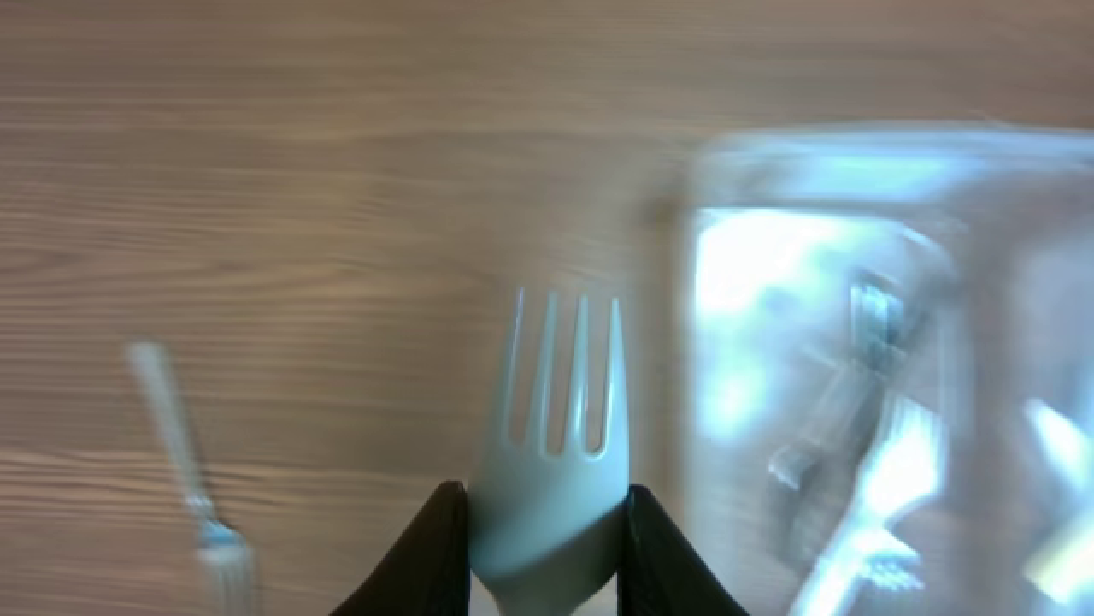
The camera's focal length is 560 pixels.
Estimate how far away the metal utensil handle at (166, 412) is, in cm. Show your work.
Physical span ~ 11.4 cm
Endpoints: (143, 341), (202, 520)
Span in the image = sqrt((202 - 143)**2 + (520 - 341)**2) = 188 px
Distance = focal length * physical span / span in the image = 560 * 11.4 / 188 = 34.0 cm
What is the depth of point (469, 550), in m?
0.088
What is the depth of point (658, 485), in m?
0.328
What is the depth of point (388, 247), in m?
0.335
